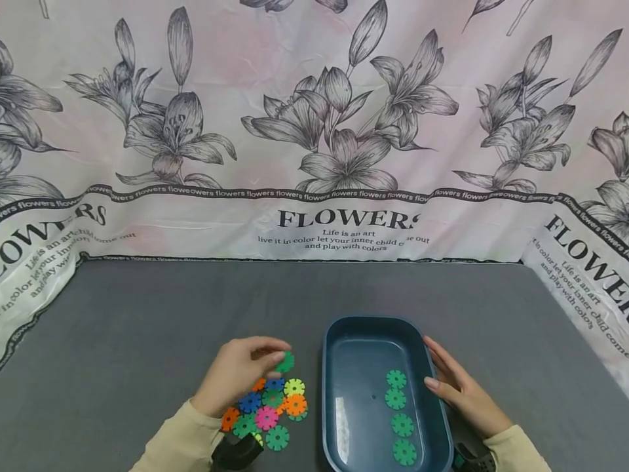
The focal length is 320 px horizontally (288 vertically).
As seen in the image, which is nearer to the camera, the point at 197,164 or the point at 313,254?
the point at 197,164

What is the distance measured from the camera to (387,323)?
1.781ft

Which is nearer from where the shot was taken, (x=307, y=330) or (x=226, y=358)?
(x=226, y=358)

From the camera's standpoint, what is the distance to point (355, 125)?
50.1 cm

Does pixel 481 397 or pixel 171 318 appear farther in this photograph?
pixel 171 318

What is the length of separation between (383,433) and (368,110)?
20.90 inches

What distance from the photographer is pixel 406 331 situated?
54.4 centimetres

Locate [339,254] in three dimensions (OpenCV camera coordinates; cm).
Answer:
(5.7, 4.5, 71.1)

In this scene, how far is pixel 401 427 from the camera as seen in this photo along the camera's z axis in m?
0.46

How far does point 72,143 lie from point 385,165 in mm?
501

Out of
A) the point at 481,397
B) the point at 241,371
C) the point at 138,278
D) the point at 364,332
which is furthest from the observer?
the point at 138,278

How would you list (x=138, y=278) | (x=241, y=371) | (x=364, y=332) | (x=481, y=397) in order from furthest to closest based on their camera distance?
1. (x=138, y=278)
2. (x=364, y=332)
3. (x=481, y=397)
4. (x=241, y=371)

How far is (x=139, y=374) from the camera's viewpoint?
1.678 feet

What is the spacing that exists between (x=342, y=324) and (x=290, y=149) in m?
0.34

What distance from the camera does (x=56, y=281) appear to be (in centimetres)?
61.5

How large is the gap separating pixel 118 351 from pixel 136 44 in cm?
50.6

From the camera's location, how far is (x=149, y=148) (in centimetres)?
50.6

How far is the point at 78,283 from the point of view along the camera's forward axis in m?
0.64

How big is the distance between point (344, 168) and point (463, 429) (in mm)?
484

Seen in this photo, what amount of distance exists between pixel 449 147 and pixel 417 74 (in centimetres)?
14.7

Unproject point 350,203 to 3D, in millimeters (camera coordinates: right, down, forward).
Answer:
(71, -71, 626)

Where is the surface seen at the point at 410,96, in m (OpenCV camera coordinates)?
(0.152, -0.243, 0.494)

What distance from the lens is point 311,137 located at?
52.9cm
